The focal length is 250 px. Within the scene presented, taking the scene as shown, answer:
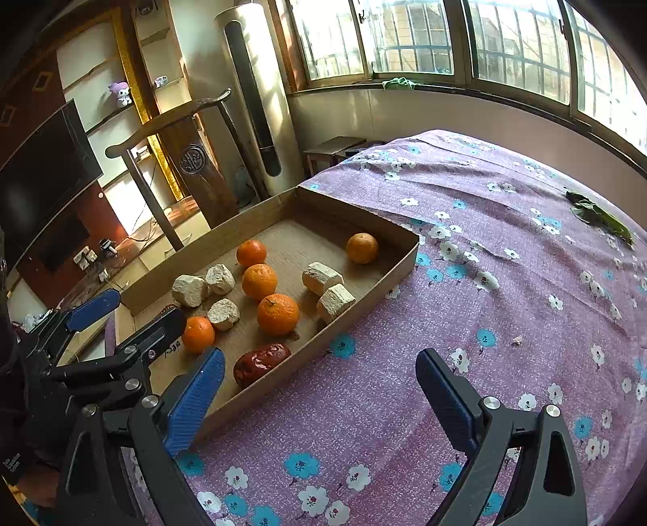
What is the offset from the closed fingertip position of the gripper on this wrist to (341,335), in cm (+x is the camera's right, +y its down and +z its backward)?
(1.8, 1.2, -8.1)

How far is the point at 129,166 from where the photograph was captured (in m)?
0.506

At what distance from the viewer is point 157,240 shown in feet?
4.648

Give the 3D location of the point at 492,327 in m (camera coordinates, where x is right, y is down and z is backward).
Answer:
(0.155, 0.043, -0.181)

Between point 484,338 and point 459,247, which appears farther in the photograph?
point 459,247

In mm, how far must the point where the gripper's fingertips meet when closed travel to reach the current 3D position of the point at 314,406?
73

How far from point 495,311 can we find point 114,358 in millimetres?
284

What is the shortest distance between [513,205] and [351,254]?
29.2cm

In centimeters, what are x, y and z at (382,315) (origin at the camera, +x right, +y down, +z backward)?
(5.6, 3.3, -21.6)

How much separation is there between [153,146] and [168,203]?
1.670ft

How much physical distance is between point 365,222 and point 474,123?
3.869 feet

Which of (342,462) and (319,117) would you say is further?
(319,117)

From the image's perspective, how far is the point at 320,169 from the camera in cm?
153.8

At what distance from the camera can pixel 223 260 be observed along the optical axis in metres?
0.306

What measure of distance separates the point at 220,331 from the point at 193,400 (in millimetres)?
160

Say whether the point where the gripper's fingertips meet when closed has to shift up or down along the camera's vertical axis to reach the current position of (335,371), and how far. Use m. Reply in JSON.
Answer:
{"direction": "down", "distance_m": 0.037}

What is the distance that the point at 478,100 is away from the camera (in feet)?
2.526

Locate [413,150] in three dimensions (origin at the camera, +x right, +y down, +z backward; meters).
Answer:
(0.205, -0.284, -0.466)

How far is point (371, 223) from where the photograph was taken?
0.868 ft

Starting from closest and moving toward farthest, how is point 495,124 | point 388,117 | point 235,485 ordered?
1. point 235,485
2. point 495,124
3. point 388,117

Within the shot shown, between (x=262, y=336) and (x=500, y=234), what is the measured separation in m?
0.308

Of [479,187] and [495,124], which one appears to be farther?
[495,124]

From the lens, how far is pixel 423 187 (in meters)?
0.360

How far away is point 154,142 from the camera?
133.7 cm

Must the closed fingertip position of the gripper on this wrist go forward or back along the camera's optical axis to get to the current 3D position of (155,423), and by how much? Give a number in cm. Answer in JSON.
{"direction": "back", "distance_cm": 7.4}

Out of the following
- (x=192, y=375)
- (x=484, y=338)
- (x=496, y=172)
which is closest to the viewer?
(x=192, y=375)

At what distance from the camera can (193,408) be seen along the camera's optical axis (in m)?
0.073
